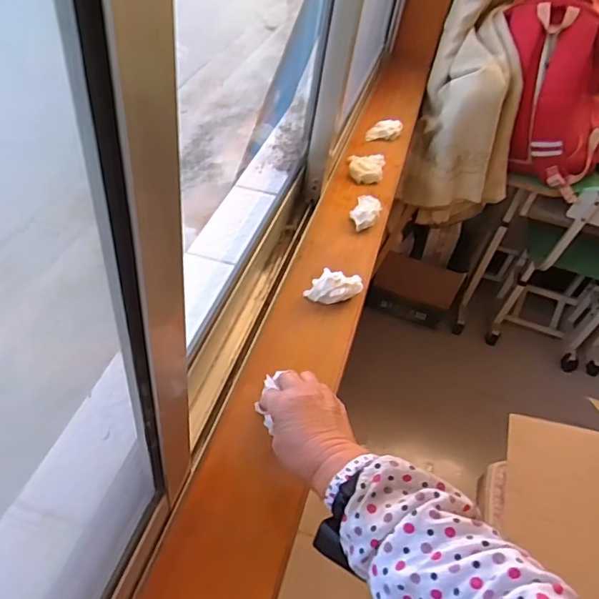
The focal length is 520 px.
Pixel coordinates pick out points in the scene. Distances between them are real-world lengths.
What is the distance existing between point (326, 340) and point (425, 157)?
29.19 inches

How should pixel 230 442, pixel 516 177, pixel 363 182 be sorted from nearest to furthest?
pixel 230 442 → pixel 363 182 → pixel 516 177

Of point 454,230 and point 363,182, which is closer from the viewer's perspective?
point 363,182

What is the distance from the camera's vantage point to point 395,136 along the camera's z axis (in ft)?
3.570

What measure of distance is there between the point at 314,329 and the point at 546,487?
47.7 centimetres

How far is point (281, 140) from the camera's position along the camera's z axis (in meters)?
1.069

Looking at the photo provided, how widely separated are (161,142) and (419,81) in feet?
4.115

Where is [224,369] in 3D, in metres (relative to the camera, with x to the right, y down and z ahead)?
(-0.091, 0.085, 0.631)

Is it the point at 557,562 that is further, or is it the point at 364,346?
the point at 364,346

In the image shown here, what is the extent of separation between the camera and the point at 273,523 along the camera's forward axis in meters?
0.515

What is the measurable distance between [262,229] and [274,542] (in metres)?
0.403

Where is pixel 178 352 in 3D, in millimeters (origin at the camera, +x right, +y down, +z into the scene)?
(-84, 37, 361)

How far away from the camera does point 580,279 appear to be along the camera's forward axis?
1.856 m

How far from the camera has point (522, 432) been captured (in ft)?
2.930

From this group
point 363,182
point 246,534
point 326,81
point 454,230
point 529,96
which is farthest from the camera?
point 454,230

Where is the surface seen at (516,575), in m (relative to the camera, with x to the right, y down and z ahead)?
(0.133, 0.170, 0.320)

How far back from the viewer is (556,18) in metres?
1.209

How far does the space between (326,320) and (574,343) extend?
5.105 feet

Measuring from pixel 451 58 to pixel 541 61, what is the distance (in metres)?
0.213

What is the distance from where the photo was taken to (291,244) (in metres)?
0.814

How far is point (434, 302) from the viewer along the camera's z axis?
175.3 centimetres

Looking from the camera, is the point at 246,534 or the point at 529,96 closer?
the point at 246,534

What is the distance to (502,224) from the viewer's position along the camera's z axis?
1665mm
